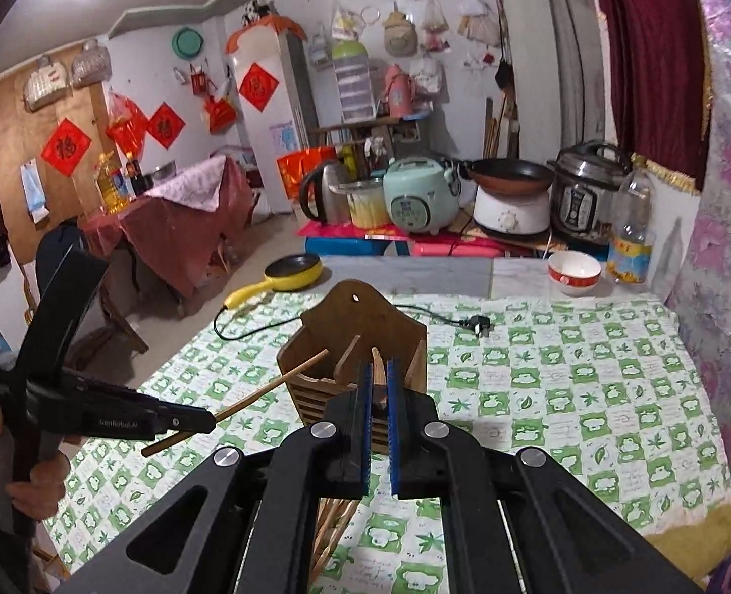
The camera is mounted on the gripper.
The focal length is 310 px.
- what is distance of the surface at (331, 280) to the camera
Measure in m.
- Approximately 0.769 metres
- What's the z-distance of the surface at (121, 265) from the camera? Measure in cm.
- Approximately 169.8 centimetres
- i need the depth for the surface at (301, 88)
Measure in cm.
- Approximately 204.6 centimetres
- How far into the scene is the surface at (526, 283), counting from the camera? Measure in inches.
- Approximately 23.7 inches
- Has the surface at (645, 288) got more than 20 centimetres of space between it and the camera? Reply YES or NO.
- YES
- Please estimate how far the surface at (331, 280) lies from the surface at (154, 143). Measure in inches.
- Approximately 93.0 inches
